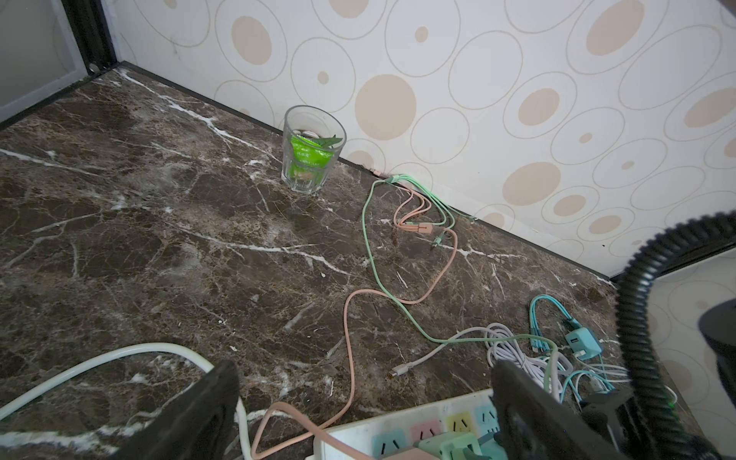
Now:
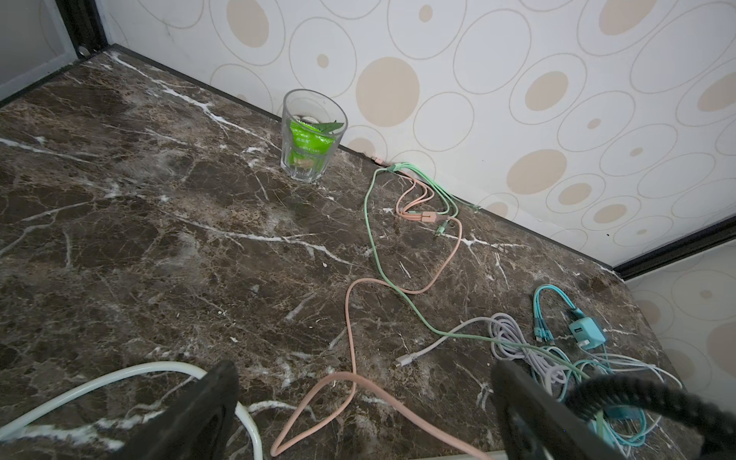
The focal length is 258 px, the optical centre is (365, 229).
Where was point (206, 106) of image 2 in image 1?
[210, 120]
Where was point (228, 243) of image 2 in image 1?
[229, 254]
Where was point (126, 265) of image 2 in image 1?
[130, 275]
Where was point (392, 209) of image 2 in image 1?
[390, 220]
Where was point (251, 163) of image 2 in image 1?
[252, 176]
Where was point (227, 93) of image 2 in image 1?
[231, 108]
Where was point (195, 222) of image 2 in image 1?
[198, 233]
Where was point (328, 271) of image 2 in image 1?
[326, 282]
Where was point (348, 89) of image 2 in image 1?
[347, 104]
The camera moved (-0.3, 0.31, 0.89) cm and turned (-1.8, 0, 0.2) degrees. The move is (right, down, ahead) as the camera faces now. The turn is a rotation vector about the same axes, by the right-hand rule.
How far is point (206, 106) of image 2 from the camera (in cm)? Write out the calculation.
Match in image 1: (210, 120)
Lens distortion: small
With the camera's turn undone = (210, 120) rotated by (1.8, 0, -0.2) degrees = (207, 111)
Disparity in y = 111 - 106 = 5 px, too small to triangulate
Depth by eye ≈ 37.8 cm
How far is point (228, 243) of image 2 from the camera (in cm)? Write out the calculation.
Match in image 1: (229, 254)
Lens distortion: small
With the camera's turn undone = (229, 254) rotated by (1.8, 0, -0.2) degrees = (229, 246)
Disparity in y = 246 - 243 = 3 px, too small to triangulate
Depth by eye ≈ 28.4 cm
